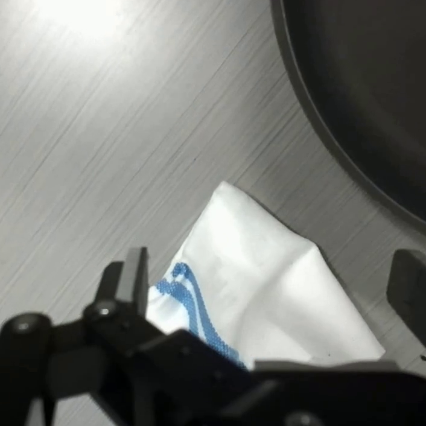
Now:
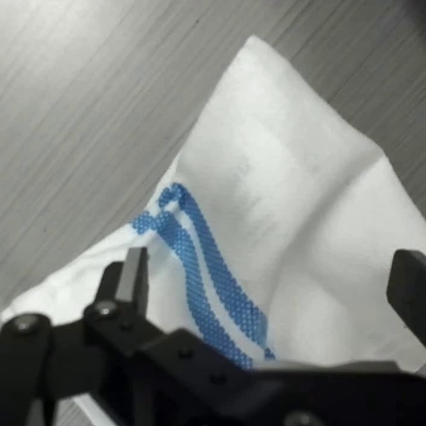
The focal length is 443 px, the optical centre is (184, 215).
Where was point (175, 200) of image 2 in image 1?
[182, 274]
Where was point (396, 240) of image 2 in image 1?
[323, 302]
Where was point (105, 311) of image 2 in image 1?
on the gripper
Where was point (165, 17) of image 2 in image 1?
[174, 157]
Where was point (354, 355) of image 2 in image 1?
hidden
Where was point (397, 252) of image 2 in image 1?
on the gripper
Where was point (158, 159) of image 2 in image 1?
[172, 243]
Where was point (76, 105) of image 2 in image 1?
[120, 211]
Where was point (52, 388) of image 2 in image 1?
on the gripper
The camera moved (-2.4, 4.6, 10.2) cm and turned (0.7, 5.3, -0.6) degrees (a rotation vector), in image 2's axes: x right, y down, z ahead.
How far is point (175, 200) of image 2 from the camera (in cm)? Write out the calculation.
Same point in image 1: (182, 274)
Lens distortion: small
Corrected for the turn = (182, 274) rotated by (-0.7, -5.3, 0.6) degrees = (140, 280)
Disparity in y = 280 - 200 = 80 px
Pixels from centre = 280 - 215 = 65 px
Depth = (focal length * move down - pixels from centre * move ahead) / disparity = (443 * 4.6 - 65 * 10.2) / 80 = (2037.8 - 663) / 80 = 1374.8 / 80 = 17.2 cm
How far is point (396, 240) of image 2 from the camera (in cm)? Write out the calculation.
Same point in image 1: (323, 302)
Lens distortion: small
Corrected for the turn = (323, 302) rotated by (-0.7, -5.3, 0.6) degrees = (279, 307)
Disparity in x = 279 - 396 = -117 px
Pixels from centre = 279 - 184 = 95 px
Depth = (focal length * move right - pixels from centre * move ahead) / disparity = (443 * (-2.4) - 95 * 10.2) / (-117) = (-1063.2 - 969) / (-117) = -2032.2 / (-117) = 17.4 cm
